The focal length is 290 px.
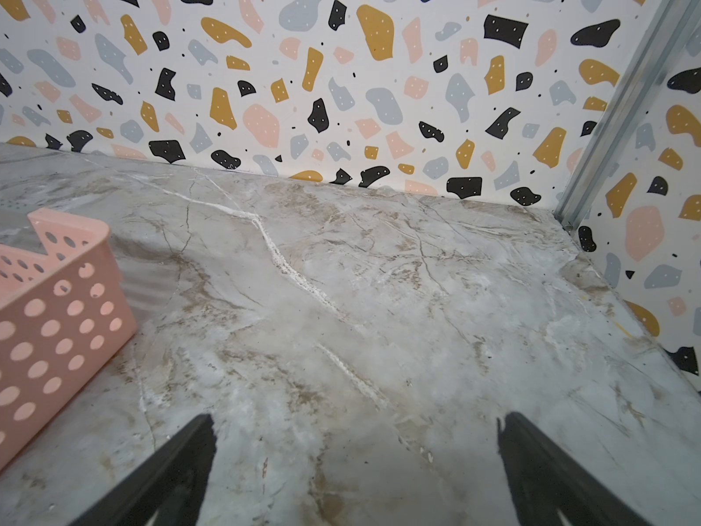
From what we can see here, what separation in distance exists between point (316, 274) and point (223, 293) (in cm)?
8.7

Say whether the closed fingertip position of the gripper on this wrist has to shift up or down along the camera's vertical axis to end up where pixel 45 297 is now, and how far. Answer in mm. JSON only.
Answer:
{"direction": "up", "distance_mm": 32}

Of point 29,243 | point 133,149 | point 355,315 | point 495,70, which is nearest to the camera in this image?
point 355,315

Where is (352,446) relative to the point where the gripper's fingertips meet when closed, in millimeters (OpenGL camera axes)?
(0, -57, -90)

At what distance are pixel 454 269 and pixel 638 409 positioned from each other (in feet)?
0.570

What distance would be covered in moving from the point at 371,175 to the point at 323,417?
0.370 metres

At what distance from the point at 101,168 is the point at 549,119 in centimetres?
64.7

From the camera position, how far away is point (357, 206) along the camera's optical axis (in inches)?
15.97

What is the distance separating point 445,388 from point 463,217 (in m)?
0.251

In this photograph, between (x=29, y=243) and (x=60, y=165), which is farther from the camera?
(x=60, y=165)

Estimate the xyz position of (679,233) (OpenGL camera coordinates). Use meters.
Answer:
(0.365, 0.031, -0.314)

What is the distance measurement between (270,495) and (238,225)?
0.872ft

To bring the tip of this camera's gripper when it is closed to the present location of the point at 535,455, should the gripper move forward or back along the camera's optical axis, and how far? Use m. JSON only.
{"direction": "back", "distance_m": 0.019}

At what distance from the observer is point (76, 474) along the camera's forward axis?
0.168 meters

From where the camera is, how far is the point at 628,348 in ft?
0.832

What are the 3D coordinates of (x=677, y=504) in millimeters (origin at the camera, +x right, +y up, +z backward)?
(195, -134, -171)

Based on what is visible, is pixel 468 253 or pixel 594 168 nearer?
pixel 468 253

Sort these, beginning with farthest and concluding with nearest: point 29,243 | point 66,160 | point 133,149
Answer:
point 133,149 > point 66,160 > point 29,243

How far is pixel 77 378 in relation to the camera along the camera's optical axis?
0.193 m

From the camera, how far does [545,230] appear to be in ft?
1.283

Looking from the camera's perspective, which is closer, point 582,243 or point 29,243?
point 29,243

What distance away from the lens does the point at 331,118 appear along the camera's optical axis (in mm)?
439

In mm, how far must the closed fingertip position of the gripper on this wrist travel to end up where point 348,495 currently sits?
102

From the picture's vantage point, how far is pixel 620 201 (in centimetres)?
39.2

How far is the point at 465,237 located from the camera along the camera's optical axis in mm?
366

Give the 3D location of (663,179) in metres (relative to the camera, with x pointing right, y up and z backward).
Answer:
(0.372, 0.093, -0.336)

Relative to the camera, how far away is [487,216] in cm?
40.8
